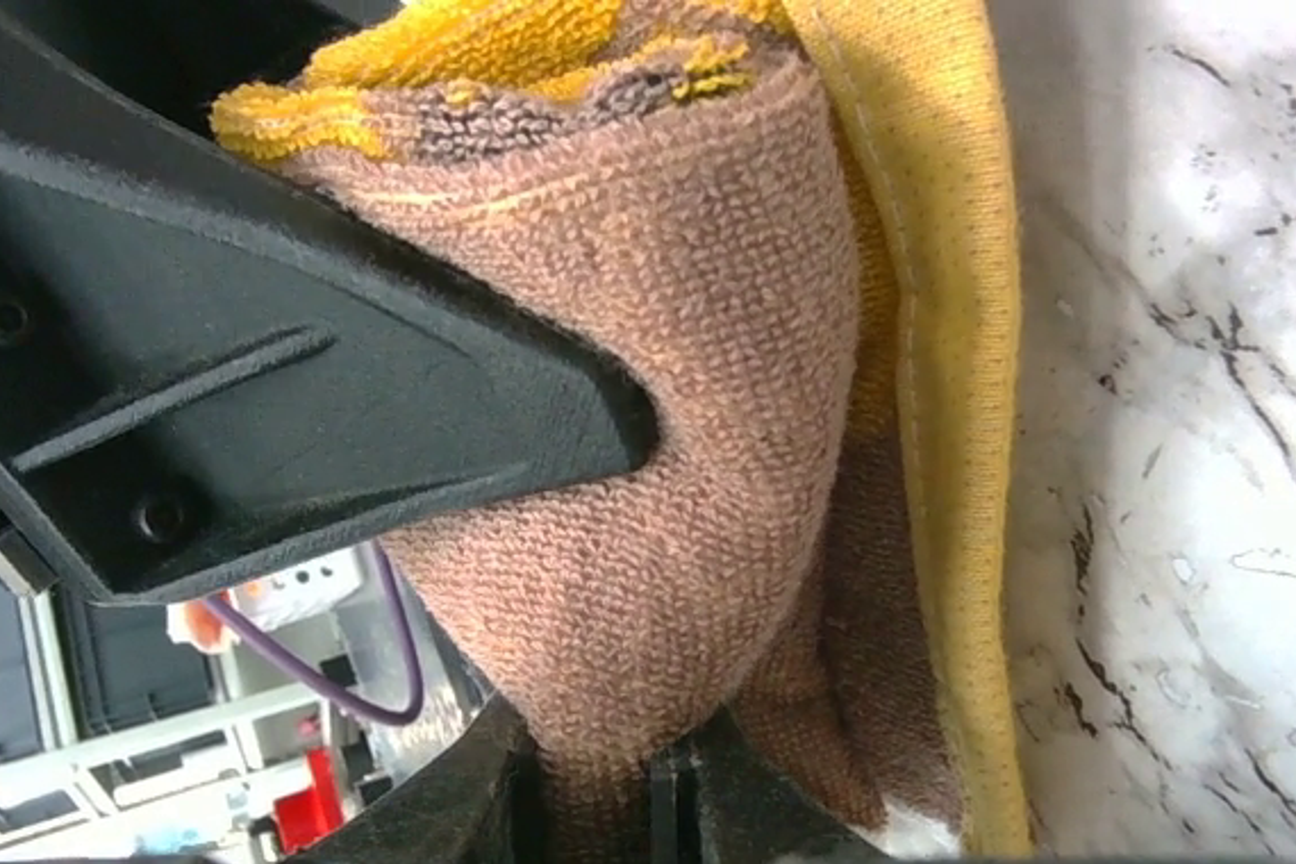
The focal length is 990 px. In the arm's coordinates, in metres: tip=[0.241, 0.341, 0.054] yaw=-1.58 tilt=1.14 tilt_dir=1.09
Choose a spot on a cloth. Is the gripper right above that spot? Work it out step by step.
Cloth: at (583, 142)
Where the gripper would land: (833, 611)
Offset right in the picture ≈ 0.027 m, ignoring height (the point only appears left of the landing spot because of the viewpoint)
Offset up in the picture ≈ 0.076 m
Picture right, in the arm's axes = (cos(yaw), sin(yaw)) = (cos(-1.58), sin(-1.58)) = (-0.009, -1.000)
Picture up, in the arm's axes = (-sin(yaw), cos(yaw)) = (1.000, -0.009)
Move = offset right × picture right + offset up × picture up = 0.027 × (-0.009, -1.000) + 0.076 × (1.000, -0.009) = (0.076, -0.028) m
Target = tip + move = (0.241, 0.341) + (0.076, -0.028) = (0.317, 0.313) m
Distance to move = √(0.076² + (-0.028)²) = 0.081 m
Lined up (within 0.02 m)? 0.081 ≥ 0.02, so no
